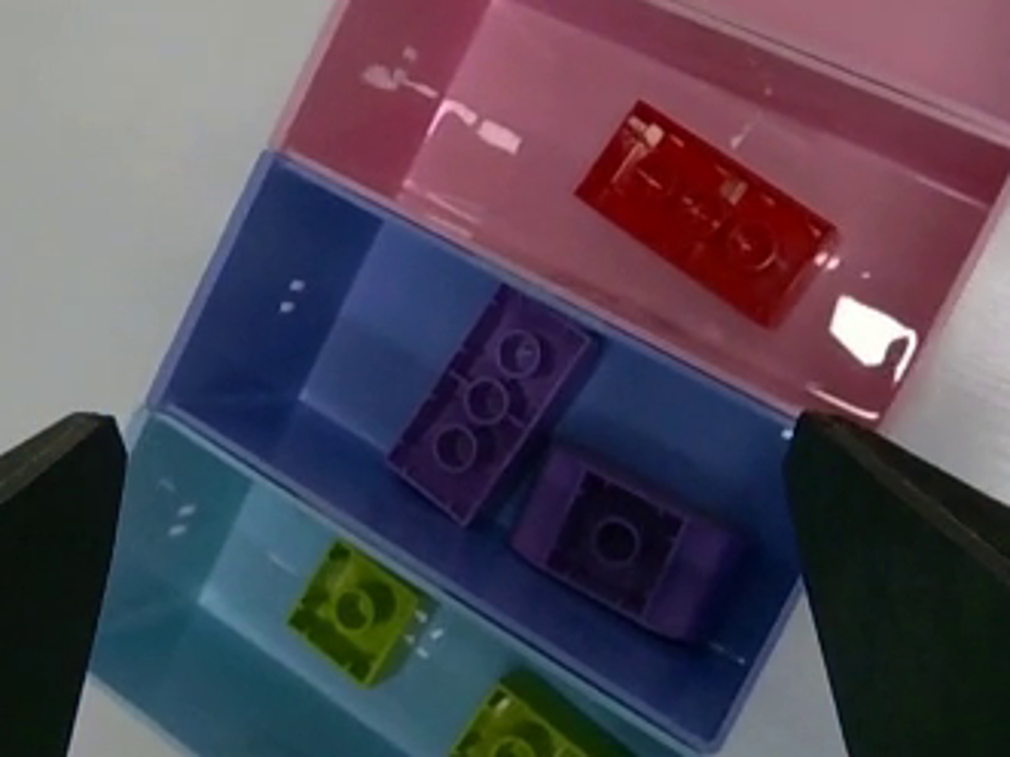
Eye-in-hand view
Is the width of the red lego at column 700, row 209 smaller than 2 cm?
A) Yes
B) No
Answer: B
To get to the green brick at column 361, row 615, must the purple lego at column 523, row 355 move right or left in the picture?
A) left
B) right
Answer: A
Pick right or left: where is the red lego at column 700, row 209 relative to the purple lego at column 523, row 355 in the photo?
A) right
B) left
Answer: A
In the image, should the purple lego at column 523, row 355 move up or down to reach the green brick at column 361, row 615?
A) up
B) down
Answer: B
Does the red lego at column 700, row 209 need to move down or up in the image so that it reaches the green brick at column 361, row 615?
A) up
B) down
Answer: B
